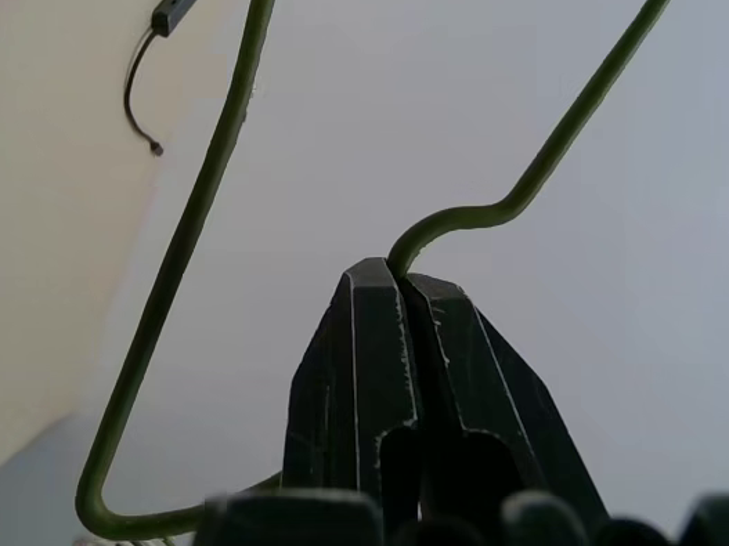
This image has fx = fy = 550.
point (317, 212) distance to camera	64 cm
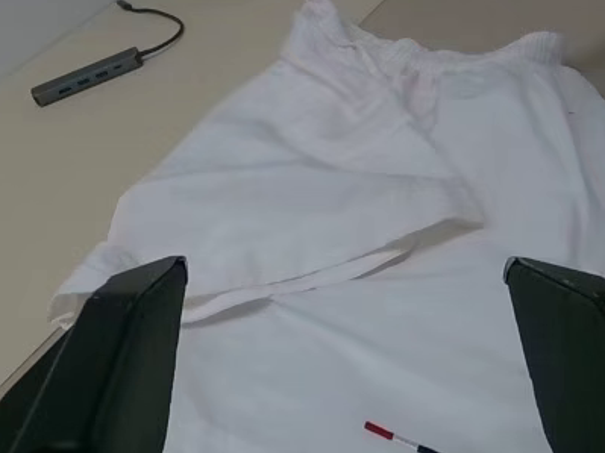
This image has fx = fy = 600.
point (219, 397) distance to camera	31 cm
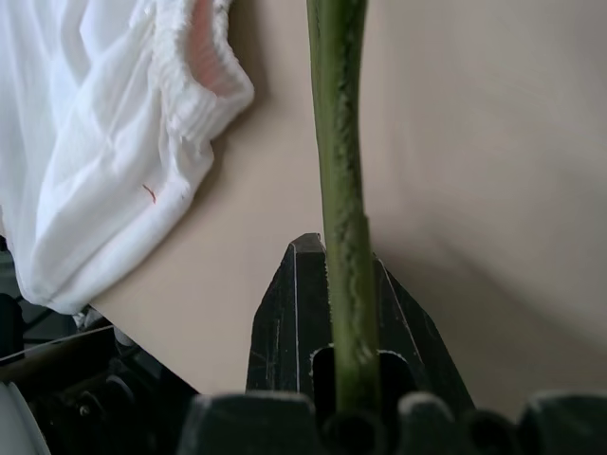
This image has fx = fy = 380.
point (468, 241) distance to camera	10 cm
